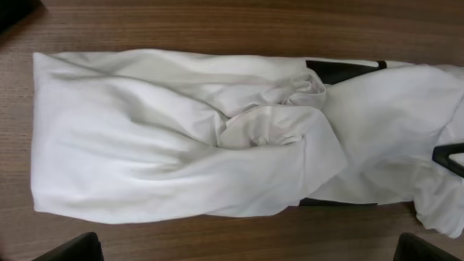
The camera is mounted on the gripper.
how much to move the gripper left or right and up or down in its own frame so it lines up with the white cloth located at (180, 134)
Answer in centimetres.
Left by 5.6 centimetres, down by 3.1 centimetres
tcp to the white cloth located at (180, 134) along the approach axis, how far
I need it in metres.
0.151 metres
